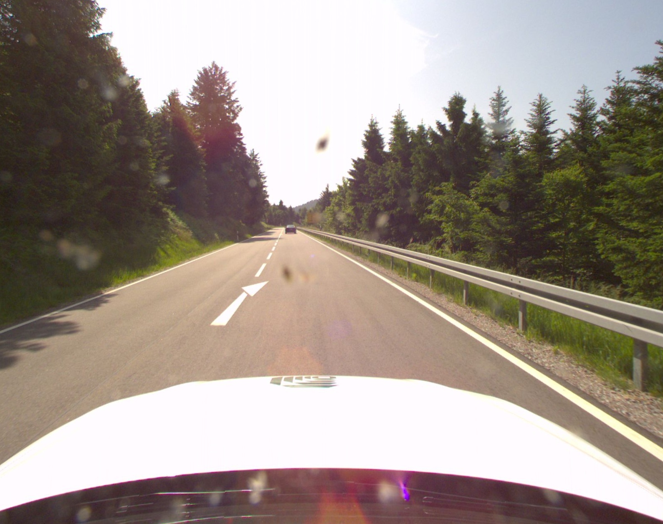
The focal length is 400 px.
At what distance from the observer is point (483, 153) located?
2951cm

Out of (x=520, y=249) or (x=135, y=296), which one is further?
(x=520, y=249)

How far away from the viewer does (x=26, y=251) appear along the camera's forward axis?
36.8ft

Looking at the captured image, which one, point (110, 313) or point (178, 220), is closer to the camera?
point (110, 313)

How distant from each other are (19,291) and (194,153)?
3553cm

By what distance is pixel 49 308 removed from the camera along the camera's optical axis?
27.0ft

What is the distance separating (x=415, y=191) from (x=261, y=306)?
27.3 m

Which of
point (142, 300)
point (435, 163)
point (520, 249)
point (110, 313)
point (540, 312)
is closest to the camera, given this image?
point (540, 312)

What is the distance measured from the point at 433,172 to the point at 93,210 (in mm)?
23845

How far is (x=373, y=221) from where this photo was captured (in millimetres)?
39075

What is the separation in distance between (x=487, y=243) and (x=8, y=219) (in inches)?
765

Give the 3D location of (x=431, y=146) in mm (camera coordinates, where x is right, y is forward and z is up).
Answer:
(7778, 32172, 9092)

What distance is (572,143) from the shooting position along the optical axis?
2642 centimetres

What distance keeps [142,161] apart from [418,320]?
18.4 meters

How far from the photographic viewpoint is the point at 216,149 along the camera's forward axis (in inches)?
2181

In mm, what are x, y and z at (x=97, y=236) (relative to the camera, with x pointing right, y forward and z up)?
(-9853, 16210, 1054)

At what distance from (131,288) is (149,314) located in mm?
4051

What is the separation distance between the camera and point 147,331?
5907 mm

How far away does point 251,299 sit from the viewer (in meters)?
8.28

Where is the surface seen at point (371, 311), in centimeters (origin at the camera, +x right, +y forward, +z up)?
(67, 728, -83)

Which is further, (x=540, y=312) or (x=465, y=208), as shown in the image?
(x=465, y=208)

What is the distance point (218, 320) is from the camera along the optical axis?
6.55 meters

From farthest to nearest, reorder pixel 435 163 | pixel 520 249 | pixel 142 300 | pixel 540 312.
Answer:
pixel 435 163 → pixel 520 249 → pixel 142 300 → pixel 540 312
